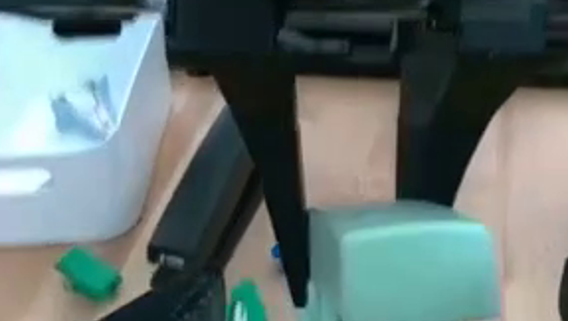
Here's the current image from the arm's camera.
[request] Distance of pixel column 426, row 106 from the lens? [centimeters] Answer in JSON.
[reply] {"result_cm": 16.8}
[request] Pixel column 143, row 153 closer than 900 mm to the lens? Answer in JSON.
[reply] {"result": true}
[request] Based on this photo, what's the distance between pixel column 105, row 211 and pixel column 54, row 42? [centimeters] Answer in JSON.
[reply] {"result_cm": 18.7}
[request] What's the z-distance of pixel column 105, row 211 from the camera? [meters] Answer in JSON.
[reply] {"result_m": 0.413}
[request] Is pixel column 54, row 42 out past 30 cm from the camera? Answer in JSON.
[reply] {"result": true}
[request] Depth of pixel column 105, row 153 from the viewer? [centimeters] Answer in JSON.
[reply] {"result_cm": 38.7}
